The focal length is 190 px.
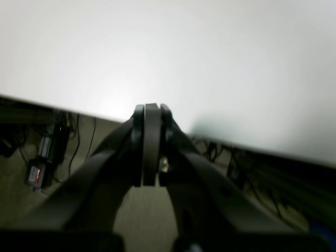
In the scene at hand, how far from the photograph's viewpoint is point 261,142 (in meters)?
0.175

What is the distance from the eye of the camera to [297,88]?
168mm

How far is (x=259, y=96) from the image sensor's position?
6.73 inches

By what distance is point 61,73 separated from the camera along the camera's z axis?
0.187m

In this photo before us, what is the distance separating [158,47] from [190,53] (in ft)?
0.100

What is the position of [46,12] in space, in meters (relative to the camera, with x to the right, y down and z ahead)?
(-0.124, -0.116, 0.183)

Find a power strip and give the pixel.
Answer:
(45, 158)

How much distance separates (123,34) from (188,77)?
0.075 meters

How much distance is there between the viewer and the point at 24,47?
0.187 metres

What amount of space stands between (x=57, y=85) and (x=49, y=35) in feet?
0.166

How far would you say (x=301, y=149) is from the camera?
6.76 inches

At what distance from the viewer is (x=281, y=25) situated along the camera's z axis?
0.553 feet

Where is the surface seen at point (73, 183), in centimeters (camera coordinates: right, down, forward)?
(-3.2, 1.9, 6.1)

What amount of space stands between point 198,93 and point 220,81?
0.022 metres

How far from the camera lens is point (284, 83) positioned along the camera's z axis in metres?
0.169
